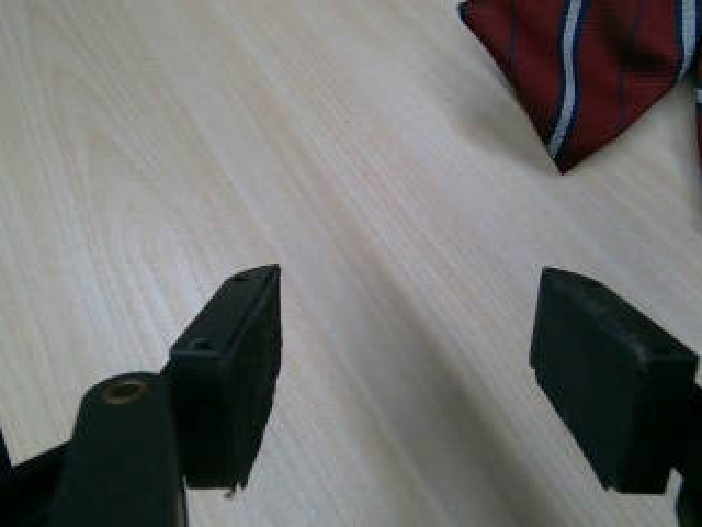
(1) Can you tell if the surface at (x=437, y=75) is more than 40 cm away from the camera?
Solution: no
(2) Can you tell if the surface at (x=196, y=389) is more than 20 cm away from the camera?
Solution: no
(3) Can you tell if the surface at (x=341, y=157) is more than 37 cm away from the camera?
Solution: no
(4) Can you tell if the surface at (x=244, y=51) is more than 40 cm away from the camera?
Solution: no
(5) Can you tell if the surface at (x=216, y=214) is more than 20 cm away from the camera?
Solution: no
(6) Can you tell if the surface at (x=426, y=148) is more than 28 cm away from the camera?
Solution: no
